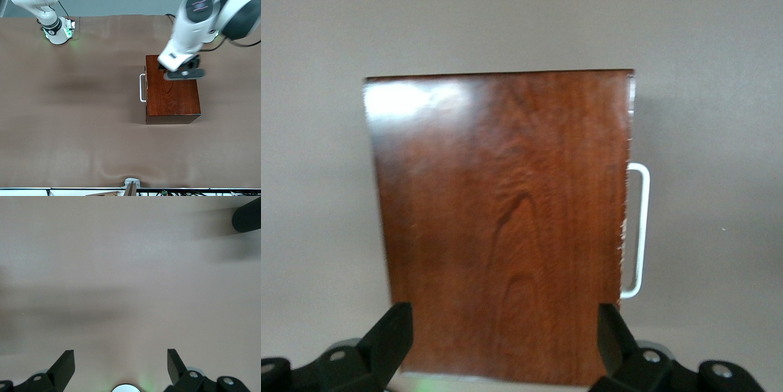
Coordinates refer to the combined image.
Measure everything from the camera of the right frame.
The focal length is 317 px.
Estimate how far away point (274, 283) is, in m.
0.630
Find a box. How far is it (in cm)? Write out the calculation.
Location: (506, 221)
Endpoints: (383, 233), (623, 226)
Span in pixels = √((623 - 383)² + (233 - 226)²) = 240 px
True span ≈ 25.3 cm
Distance from the camera = focal length × true span / span in pixels = 317 × 25.3 / 240 = 33.4 cm
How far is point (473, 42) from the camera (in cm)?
48.7
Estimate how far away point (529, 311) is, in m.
0.346
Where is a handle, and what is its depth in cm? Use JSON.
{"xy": [643, 229], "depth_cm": 52.8}
